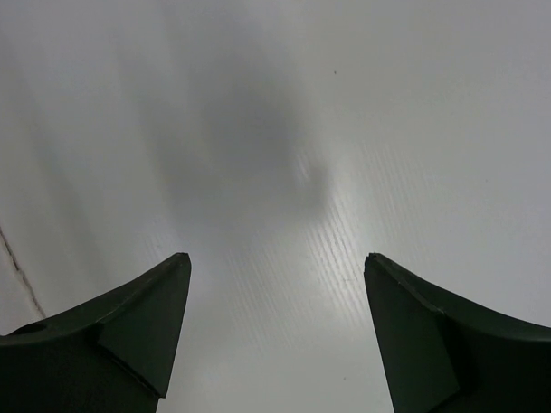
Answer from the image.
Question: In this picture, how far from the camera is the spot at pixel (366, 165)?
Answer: It's roughly 29.8 centimeters from the lens.

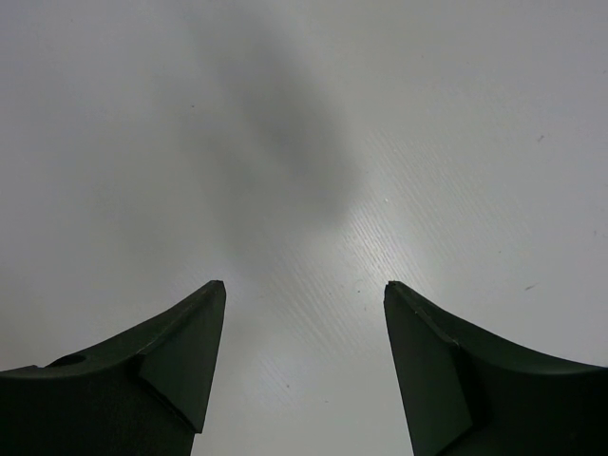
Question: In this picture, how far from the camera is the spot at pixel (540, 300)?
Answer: It's roughly 34.5 centimeters from the lens.

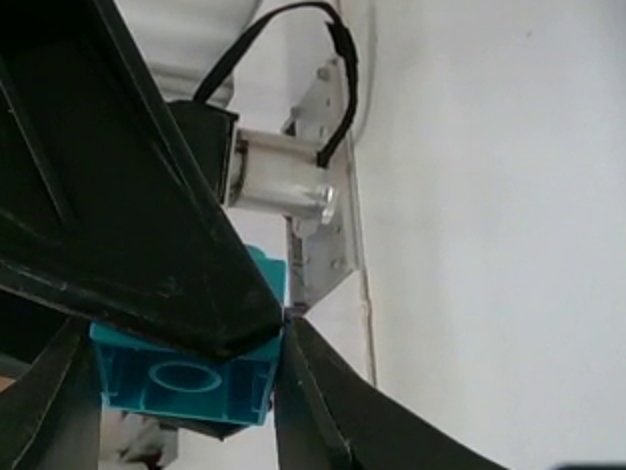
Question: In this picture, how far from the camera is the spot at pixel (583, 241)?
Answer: It's roughly 38.4 centimeters from the lens.

